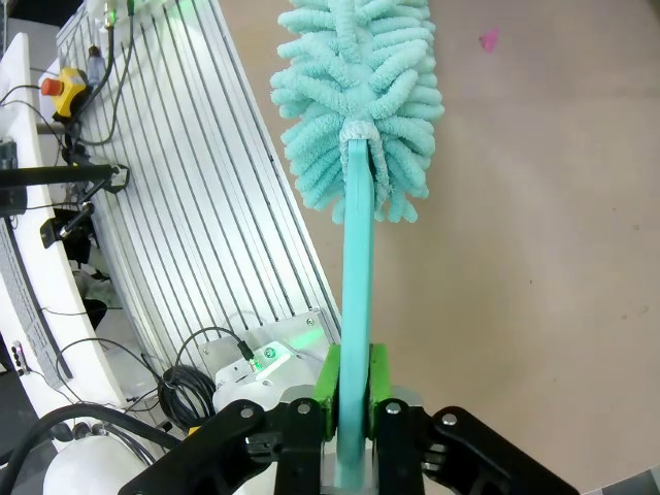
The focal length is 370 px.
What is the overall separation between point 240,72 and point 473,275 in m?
0.427

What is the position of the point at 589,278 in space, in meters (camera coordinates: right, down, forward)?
(0.228, 0.020, 0.270)

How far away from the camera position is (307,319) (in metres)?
0.524

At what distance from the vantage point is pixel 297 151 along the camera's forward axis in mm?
143

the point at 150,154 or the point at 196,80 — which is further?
the point at 150,154

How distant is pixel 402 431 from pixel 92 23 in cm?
89.8

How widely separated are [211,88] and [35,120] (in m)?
0.432

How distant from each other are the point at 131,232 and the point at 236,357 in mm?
304

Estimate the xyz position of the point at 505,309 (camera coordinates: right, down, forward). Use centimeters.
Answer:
(15.7, 4.8, 30.3)

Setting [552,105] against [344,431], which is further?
[552,105]

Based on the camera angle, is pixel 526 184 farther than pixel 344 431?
Yes

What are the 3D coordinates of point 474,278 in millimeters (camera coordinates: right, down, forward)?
(127, 20, 307)

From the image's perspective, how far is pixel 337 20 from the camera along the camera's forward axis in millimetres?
133

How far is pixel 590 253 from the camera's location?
26.6cm

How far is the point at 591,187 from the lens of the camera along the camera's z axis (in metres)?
0.256

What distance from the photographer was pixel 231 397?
0.473 m

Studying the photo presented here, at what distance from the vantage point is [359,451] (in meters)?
0.114

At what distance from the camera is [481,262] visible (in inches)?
11.92

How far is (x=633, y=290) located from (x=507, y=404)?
16.4 centimetres

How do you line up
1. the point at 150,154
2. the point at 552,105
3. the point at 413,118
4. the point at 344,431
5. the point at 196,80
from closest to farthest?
the point at 344,431 < the point at 413,118 < the point at 552,105 < the point at 196,80 < the point at 150,154

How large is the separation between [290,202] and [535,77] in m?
0.347

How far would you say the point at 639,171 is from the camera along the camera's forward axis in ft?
0.772

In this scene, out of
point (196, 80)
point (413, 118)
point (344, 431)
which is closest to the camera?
point (344, 431)
